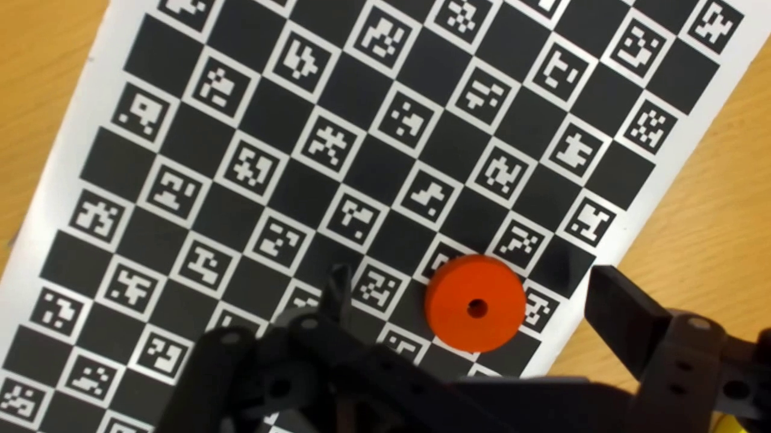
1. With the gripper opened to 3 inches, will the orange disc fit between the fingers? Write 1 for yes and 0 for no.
1
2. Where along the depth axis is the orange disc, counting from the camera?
6.3 inches
